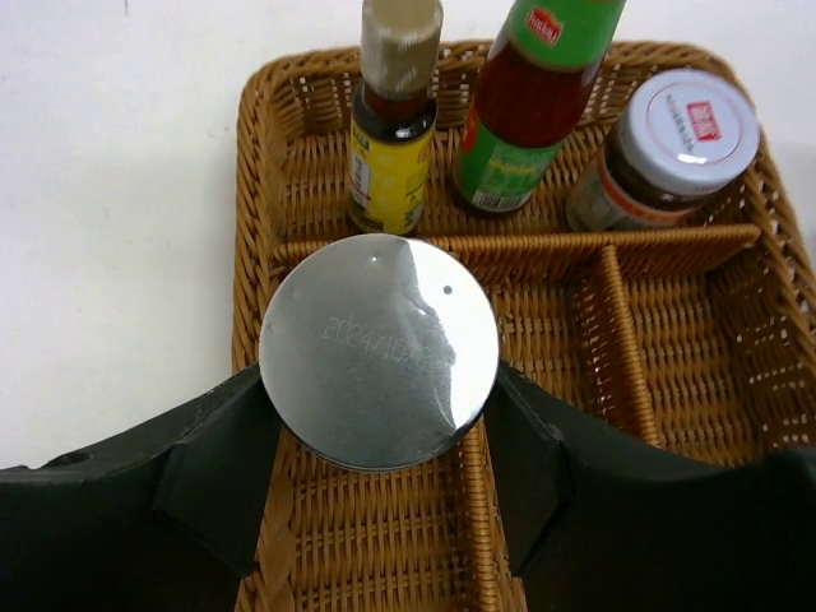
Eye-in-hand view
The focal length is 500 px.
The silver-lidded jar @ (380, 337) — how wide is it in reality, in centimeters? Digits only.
5.7

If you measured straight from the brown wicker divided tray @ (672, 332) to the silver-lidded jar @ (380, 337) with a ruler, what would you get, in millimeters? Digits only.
247

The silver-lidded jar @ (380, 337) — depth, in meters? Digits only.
0.119

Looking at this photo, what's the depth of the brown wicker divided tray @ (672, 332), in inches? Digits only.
11.7

